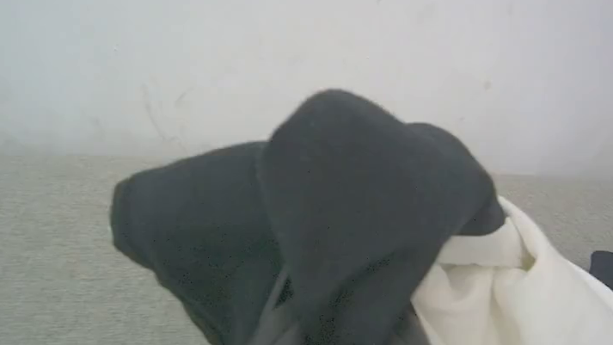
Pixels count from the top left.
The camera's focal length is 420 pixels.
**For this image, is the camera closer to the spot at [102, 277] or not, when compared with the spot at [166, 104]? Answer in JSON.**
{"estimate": true}

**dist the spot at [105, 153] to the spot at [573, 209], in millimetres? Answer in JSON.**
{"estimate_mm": 512}

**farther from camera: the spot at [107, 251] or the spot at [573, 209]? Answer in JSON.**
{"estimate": "spot at [573, 209]"}

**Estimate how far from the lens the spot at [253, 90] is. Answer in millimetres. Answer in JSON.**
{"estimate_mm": 490}

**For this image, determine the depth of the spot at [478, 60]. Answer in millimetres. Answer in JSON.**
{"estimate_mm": 478}

